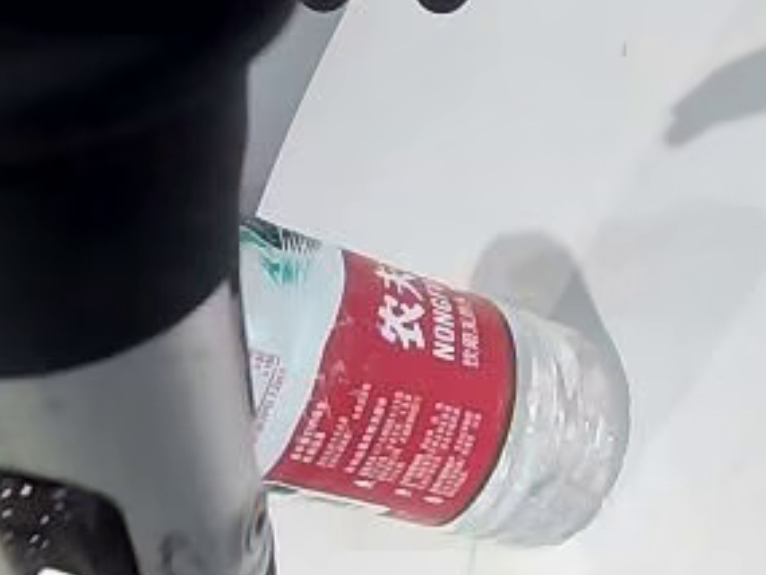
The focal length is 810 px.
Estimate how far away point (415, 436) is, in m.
0.176
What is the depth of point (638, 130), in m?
0.232
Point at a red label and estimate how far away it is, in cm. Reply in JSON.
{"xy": [407, 417], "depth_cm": 17.5}
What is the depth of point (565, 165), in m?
0.259
